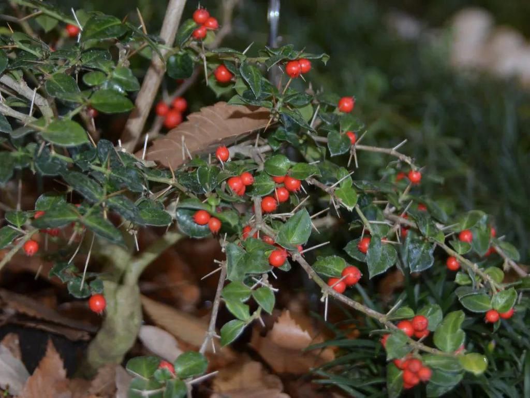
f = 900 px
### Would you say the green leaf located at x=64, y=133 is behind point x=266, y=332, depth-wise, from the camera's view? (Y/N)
N

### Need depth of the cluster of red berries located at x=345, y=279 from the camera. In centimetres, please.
29.7 centimeters

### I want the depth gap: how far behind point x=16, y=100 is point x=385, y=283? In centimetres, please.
8.8 centimeters

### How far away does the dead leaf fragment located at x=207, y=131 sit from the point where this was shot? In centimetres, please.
31.7 centimeters

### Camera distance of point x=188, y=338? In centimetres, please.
36.3 centimeters

